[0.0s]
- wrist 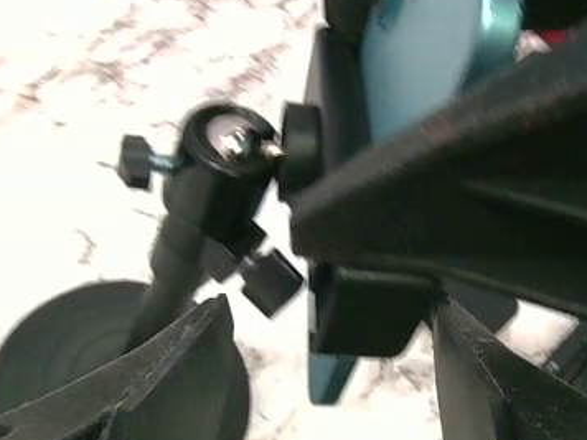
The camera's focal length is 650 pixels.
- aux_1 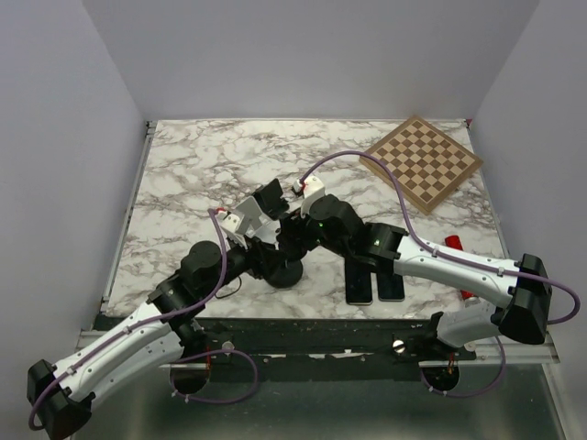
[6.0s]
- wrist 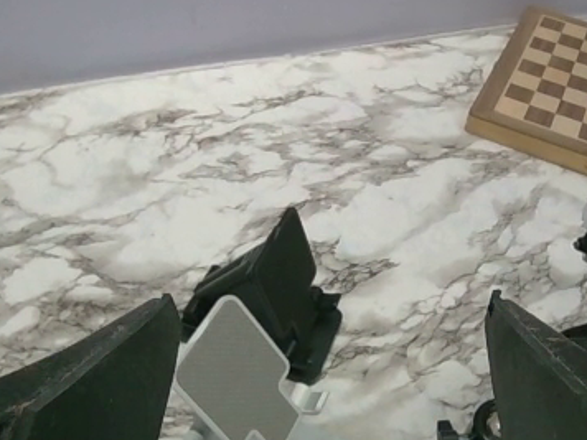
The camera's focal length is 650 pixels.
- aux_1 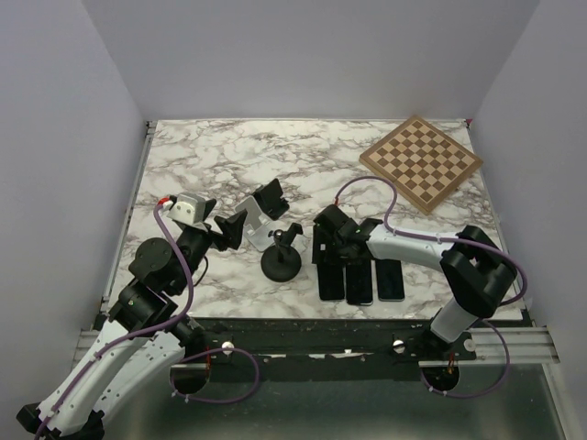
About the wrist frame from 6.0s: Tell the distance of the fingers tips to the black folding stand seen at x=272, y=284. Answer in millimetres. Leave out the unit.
278
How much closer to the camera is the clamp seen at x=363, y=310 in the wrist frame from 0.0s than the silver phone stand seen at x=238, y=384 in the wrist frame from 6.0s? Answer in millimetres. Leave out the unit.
223
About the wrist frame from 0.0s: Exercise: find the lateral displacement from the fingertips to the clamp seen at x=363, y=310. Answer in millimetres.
7 right
